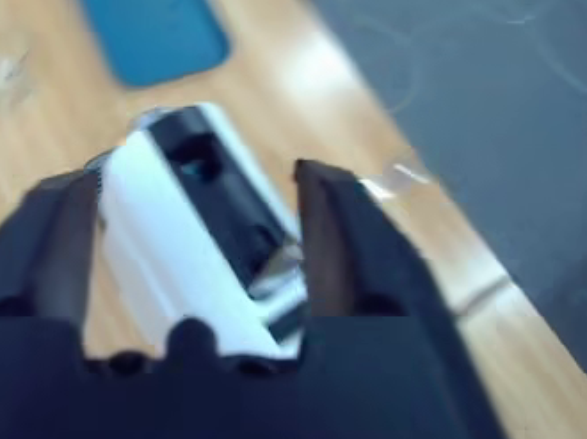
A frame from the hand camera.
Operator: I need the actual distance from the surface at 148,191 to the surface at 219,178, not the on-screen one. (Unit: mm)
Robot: ~50 mm.
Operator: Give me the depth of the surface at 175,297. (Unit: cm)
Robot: ~37.6 cm.
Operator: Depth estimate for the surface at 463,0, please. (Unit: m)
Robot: ~2.046 m.
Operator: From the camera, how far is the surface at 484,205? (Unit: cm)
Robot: ~174.0 cm.
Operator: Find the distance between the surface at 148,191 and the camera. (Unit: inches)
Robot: ~13.8 in.
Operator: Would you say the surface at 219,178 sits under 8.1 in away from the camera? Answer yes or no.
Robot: No.
